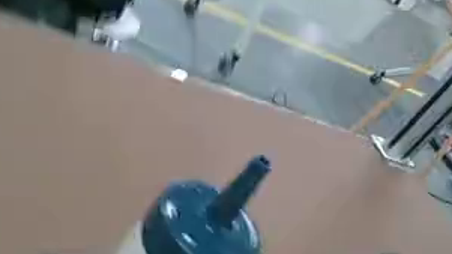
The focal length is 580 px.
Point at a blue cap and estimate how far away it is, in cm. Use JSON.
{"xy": [201, 241], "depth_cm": 24.5}
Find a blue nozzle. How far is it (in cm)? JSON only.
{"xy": [226, 208], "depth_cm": 25.5}
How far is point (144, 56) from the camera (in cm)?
232.4
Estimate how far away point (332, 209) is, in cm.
65.6
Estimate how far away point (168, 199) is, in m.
0.260
